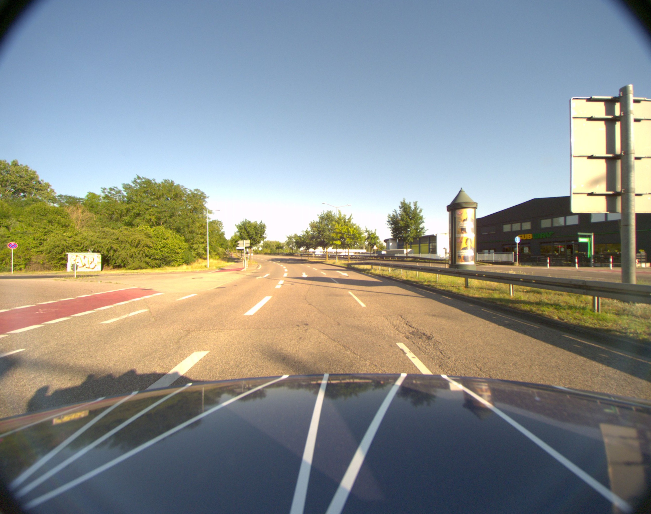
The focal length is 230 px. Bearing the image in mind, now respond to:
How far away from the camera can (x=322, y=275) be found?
60.8ft

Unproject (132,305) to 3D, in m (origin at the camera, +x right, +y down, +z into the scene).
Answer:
(-7.09, 1.68, 8.36)

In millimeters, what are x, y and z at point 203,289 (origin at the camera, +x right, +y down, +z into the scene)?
(-6701, 1608, 12407)

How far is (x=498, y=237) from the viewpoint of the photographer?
33.9 metres

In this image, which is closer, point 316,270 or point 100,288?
point 100,288

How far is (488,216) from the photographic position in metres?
35.1

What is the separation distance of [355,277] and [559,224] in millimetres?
28541

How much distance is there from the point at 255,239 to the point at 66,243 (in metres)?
21.6

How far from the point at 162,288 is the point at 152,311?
20.4 feet

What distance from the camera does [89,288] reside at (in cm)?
1284

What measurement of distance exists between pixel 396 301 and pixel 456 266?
8.40 meters

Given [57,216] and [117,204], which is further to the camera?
[117,204]

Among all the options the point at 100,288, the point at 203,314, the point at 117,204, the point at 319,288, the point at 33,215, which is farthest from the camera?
the point at 117,204

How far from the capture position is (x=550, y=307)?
5.95 m

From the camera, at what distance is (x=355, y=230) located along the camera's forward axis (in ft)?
108

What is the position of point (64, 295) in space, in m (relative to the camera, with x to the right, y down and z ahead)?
(-12.24, 1.65, 10.66)

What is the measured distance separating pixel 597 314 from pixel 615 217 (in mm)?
3291

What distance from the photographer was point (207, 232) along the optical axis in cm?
4084

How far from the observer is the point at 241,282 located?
15.4m

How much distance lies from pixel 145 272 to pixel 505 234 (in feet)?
153

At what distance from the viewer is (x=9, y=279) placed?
689 inches

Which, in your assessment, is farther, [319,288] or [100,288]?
[100,288]

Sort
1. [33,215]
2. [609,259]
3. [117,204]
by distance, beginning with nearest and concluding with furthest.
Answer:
[609,259] → [33,215] → [117,204]
